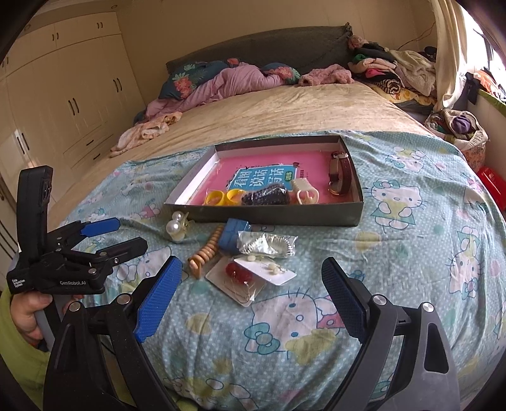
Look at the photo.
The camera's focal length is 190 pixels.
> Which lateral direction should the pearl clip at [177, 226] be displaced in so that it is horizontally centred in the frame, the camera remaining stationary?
right
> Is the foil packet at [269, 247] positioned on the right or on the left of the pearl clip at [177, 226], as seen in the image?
right
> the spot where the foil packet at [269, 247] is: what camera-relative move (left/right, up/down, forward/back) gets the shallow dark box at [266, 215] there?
right by 0.1 cm, down by 3.5 cm and back by 3.7 cm
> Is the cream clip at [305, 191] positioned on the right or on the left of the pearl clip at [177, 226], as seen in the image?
right
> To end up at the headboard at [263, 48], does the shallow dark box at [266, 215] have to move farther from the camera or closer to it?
farther
